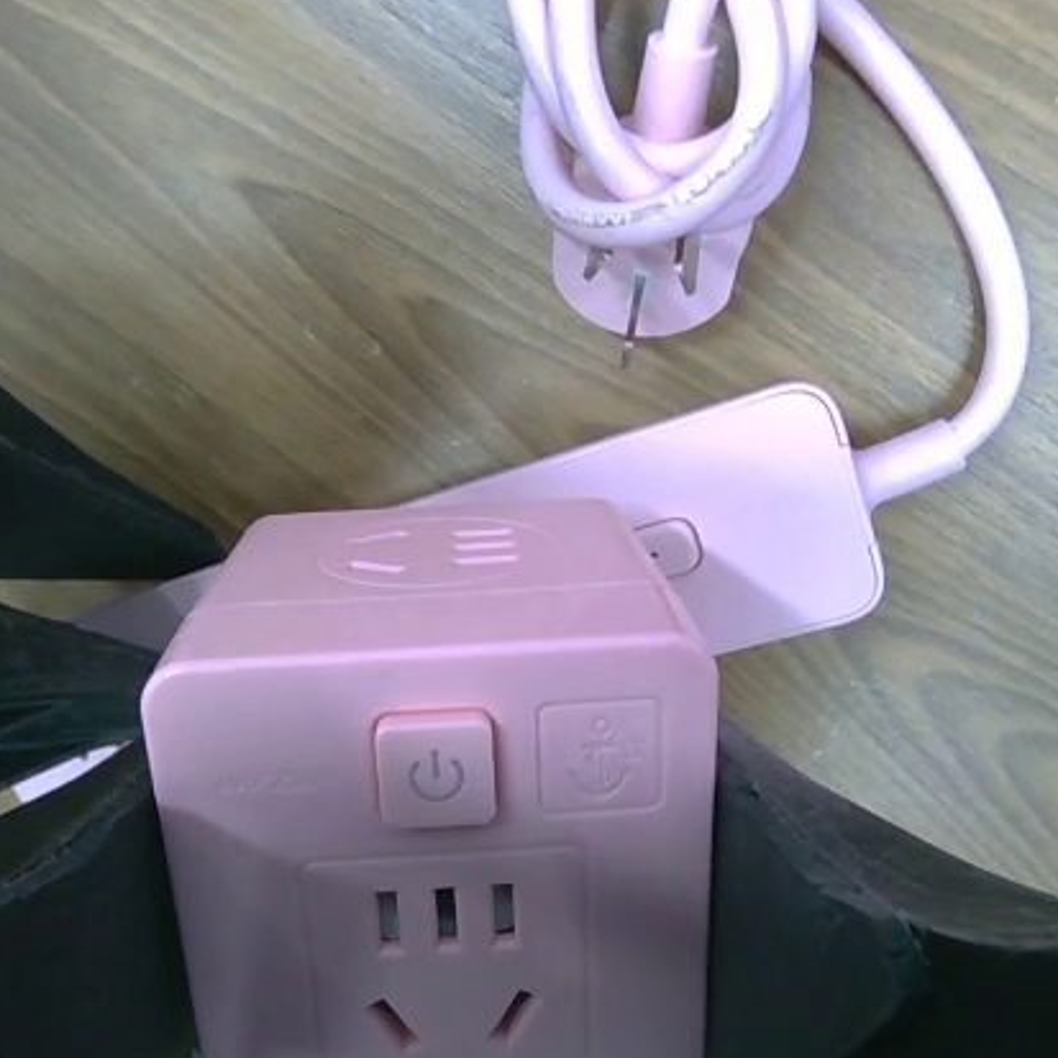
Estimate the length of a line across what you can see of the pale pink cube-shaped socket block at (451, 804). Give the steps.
Real size: about 5.7 cm
Edge pixels: (164, 824), (711, 787)
Size in the image = sqrt((711 - 164)^2 + (824 - 787)^2) = 548 px
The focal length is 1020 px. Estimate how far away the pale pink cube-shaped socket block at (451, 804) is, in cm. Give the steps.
Distance from the camera = focal length * real size / size in the image = 1020 * 5.7 / 548 = 10.6 cm
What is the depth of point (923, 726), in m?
0.203
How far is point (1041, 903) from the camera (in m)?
0.074
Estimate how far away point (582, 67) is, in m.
0.150
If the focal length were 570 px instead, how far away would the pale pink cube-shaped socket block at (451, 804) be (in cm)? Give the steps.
Distance from the camera = focal length * real size / size in the image = 570 * 5.7 / 548 = 5.9 cm
